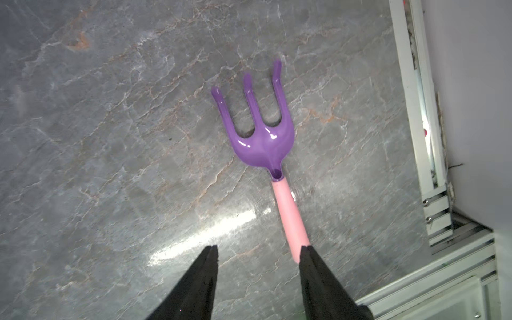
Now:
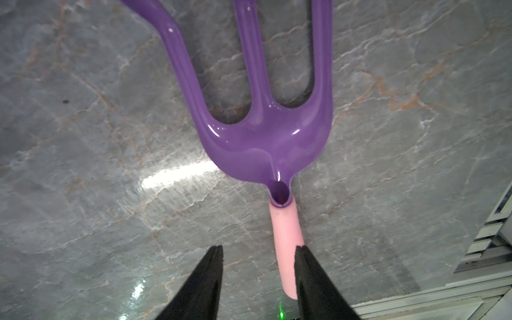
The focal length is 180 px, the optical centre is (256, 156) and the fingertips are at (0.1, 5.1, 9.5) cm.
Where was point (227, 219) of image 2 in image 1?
[247, 205]
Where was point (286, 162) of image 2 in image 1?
[276, 155]
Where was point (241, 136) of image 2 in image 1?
[252, 144]
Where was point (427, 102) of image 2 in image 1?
[339, 116]
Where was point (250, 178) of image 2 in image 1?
[258, 165]
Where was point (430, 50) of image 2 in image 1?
[329, 94]
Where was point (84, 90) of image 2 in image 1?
[179, 133]
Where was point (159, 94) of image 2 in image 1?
[212, 130]
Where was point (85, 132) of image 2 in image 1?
[175, 154]
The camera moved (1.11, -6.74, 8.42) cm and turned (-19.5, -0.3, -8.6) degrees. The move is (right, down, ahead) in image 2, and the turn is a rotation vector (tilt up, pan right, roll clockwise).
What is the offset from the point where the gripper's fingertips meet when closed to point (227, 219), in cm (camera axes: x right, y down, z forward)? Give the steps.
Match in image 1: (247, 205)
Lens distortion: small
Without the rotation = (247, 205) rotated by (19.5, 0.3, 8.6) degrees = (246, 141)
Shift in y = 141 - 219 = -78 px
Pixels from centre = 141 - 156 = -15 px
Depth = (focal length * move down - pixels from centre * move ahead) / shift = (180 * (-6.74) - (-15) * 8.42) / (-78) = (-1213.2 - (-126.3)) / (-78) = -1086.9 / (-78) = 13.9 cm
Right of the camera ≈ -2.3 cm
Down from the camera ≈ 4.6 cm
Offset = (right, down, depth) - fingertips = (-2.3, 4.6, 13.9) - (0.1, 5.1, 9.5) = (-2.4, -0.5, 4.4) cm
Is that point where the fingertips would close? no
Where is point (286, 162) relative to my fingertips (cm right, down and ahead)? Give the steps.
Match in image 1: (276, 155)
Lens distortion: small
Without the rotation = (276, 155) rotated by (19.5, 0.3, 8.6) degrees = (283, 95)
Shift in y = 95 - 162 = -67 px
Pixels from centre = 95 - 156 = -61 px
Depth = (focal length * move down - pixels from centre * move ahead) / shift = (180 * (-6.74) - (-61) * 8.42) / (-67) = (-1213.2 - (-513.62)) / (-67) = -699.58 / (-67) = 10.4 cm
Right of the camera = (x - centre x) * depth / focal length = (286 - 256) * 10.4 / 180 = 1.7 cm
Down from the camera = (y - centre y) * depth / focal length = (162 - 156) * 10.4 / 180 = 0.3 cm
Offset = (right, down, depth) - fingertips = (1.7, 0.3, 10.4) - (0.1, 5.1, 9.5) = (1.6, -4.8, 0.9) cm
Is that point where the fingertips would close? no
